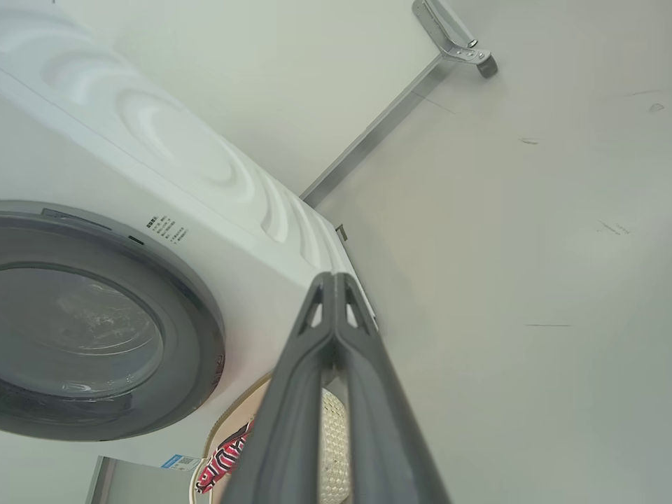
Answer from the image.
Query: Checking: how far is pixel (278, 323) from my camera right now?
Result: Its depth is about 21.5 inches.
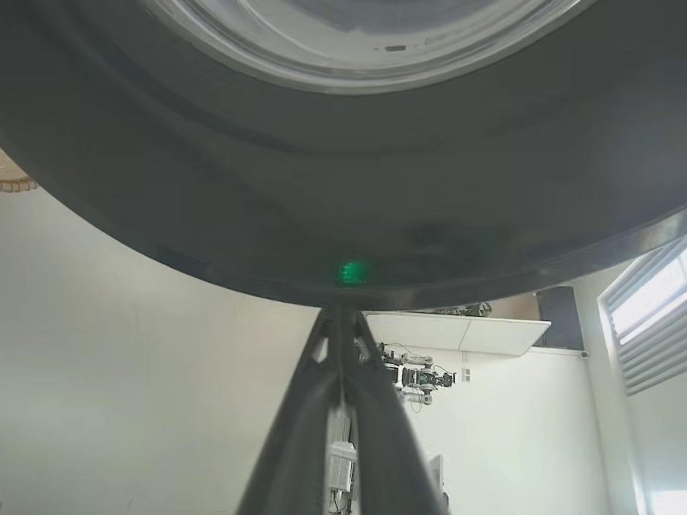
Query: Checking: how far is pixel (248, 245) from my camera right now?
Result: Its depth is about 6.0 inches.
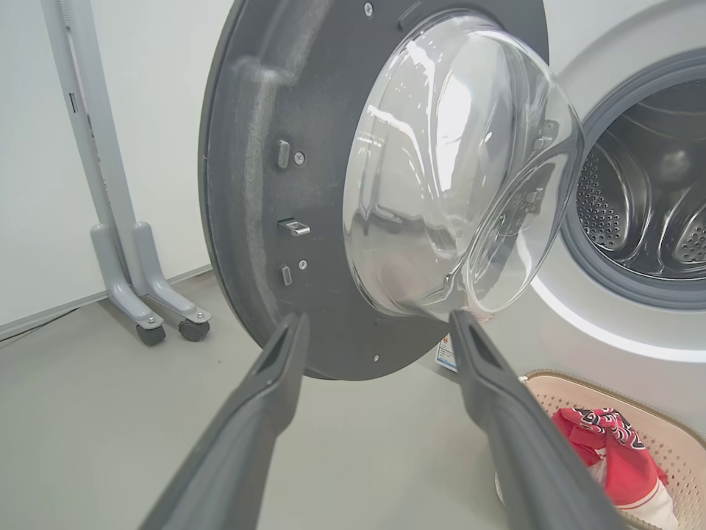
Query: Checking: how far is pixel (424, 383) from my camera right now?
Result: Its depth is about 29.1 inches.
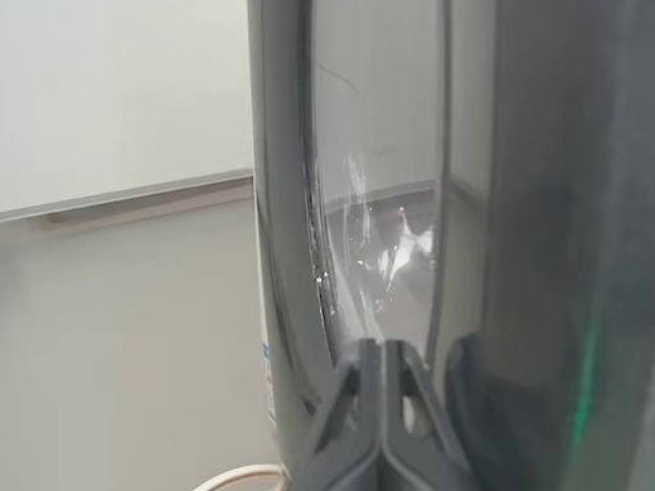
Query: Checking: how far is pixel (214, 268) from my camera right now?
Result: Its depth is about 40.0 inches.
